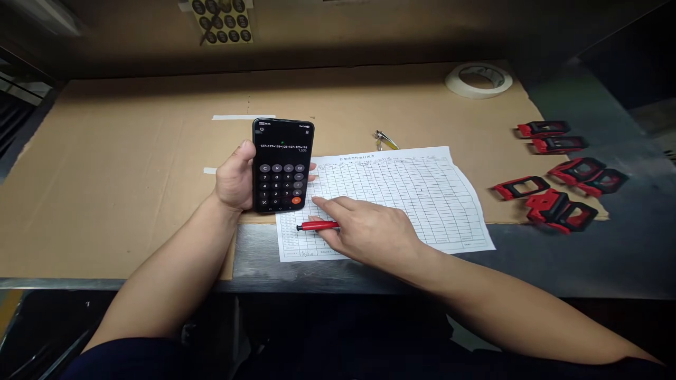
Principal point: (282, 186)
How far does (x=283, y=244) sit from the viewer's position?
0.825 ft

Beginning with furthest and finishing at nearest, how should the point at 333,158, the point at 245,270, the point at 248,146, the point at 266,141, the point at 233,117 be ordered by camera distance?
the point at 233,117 → the point at 333,158 → the point at 245,270 → the point at 266,141 → the point at 248,146

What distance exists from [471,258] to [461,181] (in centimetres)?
14.9

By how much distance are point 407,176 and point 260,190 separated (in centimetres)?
23.0

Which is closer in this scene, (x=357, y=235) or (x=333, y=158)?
(x=357, y=235)

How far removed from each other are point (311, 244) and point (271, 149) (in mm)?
190

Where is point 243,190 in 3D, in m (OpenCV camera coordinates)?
(-0.047, 0.007, 0.199)

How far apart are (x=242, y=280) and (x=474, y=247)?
1.081 ft

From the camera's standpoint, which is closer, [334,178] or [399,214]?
[399,214]

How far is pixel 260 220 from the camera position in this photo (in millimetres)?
269

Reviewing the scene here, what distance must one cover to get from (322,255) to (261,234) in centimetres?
9.8

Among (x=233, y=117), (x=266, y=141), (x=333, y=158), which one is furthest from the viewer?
(x=233, y=117)

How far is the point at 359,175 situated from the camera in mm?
271

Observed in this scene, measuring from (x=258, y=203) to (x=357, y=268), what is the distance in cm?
18.7

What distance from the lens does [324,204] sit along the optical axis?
8.37 inches

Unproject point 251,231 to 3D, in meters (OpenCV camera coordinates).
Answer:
(-0.050, 0.094, 0.263)

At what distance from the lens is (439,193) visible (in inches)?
9.83

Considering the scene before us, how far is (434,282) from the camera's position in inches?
6.33

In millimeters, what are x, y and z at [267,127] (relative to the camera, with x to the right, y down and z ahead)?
(-18, -92, 197)

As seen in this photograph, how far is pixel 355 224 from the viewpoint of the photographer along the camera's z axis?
17.4cm

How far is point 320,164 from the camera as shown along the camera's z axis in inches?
11.33

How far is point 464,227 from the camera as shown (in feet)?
0.763
